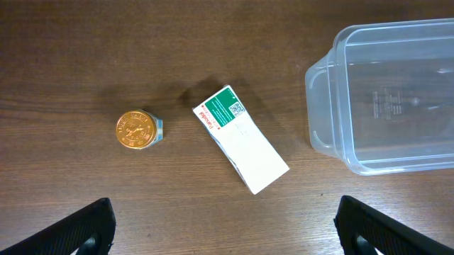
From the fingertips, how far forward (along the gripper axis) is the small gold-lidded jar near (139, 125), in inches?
5.5 in
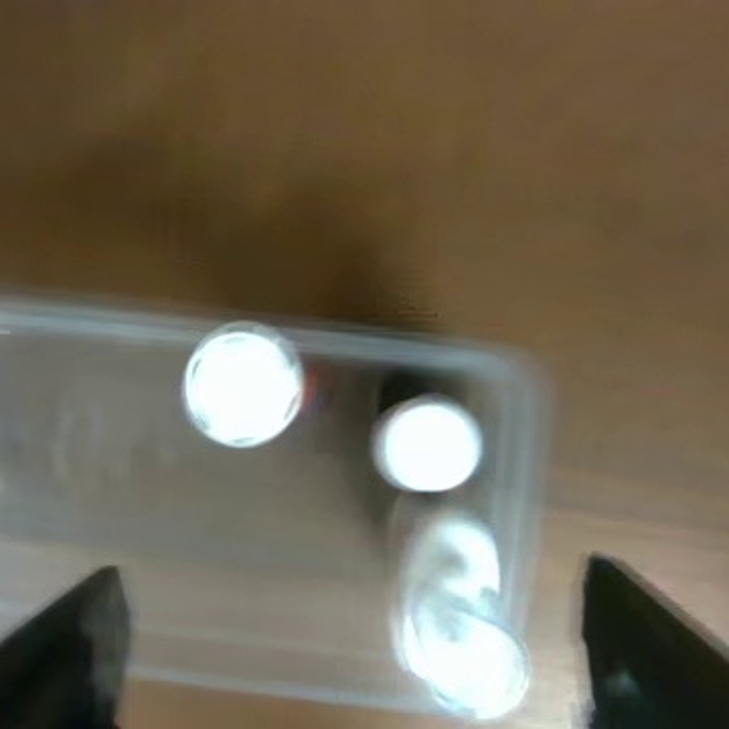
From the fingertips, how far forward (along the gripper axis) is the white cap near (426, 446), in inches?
4.6 in
